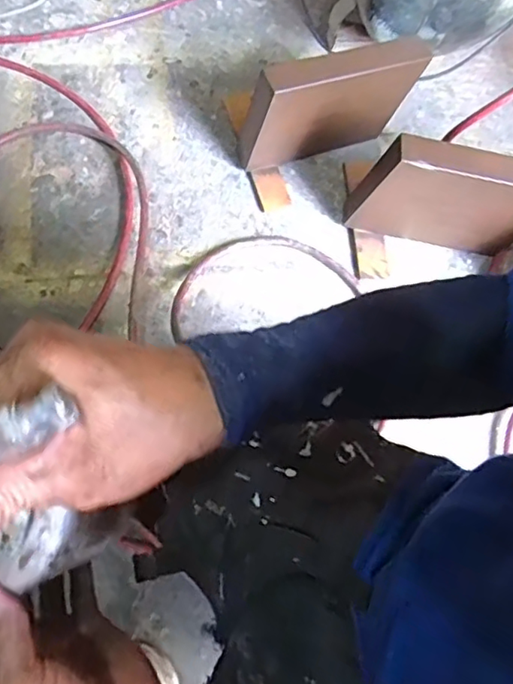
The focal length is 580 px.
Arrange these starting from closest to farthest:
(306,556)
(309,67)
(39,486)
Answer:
(39,486)
(306,556)
(309,67)

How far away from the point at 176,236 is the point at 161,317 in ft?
0.421

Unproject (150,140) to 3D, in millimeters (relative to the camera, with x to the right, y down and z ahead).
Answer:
(-174, -332, 901)

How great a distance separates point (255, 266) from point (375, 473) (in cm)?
41.4

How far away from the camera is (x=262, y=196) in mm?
903

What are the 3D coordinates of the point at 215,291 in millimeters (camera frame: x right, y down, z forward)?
(-63, -77, 859)

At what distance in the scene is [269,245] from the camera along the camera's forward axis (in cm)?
87.9

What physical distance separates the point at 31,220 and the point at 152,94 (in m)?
0.305

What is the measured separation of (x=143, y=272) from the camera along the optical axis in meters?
0.842

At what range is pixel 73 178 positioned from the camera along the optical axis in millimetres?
863

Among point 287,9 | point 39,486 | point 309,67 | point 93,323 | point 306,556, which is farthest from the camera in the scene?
point 287,9

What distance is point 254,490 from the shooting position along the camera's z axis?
53.8cm

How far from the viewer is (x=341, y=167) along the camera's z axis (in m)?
0.937

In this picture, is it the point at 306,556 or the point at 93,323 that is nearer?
the point at 306,556

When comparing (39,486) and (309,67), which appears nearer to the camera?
(39,486)

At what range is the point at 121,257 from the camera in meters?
0.840

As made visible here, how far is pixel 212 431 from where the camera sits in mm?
274

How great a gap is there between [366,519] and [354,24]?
82.9 cm

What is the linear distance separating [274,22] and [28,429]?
1005mm

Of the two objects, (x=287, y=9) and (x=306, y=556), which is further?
(x=287, y=9)

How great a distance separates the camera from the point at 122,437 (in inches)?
9.82

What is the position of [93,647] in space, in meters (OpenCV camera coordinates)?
(-0.102, 0.184, 0.383)

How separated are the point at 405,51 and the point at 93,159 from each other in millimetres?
491
